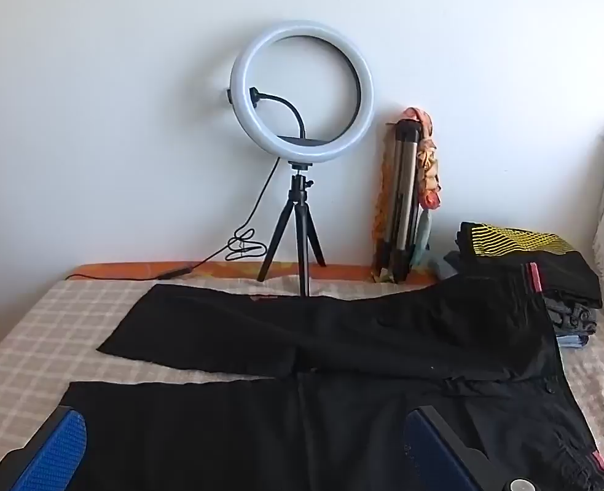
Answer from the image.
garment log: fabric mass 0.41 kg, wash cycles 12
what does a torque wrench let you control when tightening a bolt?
The tightening torque applied

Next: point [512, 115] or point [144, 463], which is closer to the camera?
point [144, 463]

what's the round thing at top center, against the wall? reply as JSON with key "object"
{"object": "ring light on a tripod"}

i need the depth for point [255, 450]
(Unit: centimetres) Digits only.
32.9

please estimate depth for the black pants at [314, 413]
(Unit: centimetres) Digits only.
38.0

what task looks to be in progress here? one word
Folding

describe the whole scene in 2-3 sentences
A dark garment is spread flat over a checked cloth, with two blue gripper fingers at the bottom edge of the view. Behind it, a lit-style ring on a small black stand and an upright bundle with patterned fabric are set against a plain white wall. A stack of folded clothes is on the right.

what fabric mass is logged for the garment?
0.41 kg

